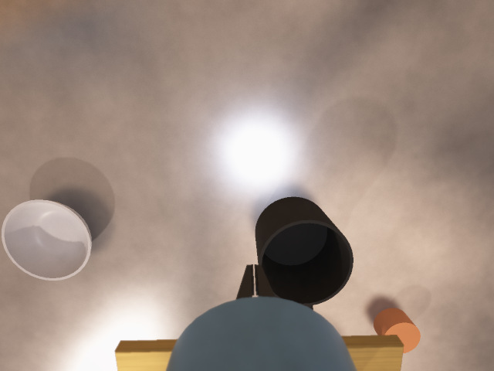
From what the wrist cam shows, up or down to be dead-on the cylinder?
Down

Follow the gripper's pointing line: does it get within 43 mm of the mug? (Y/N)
N

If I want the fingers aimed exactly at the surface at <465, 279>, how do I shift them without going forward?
274 mm right, 106 mm down

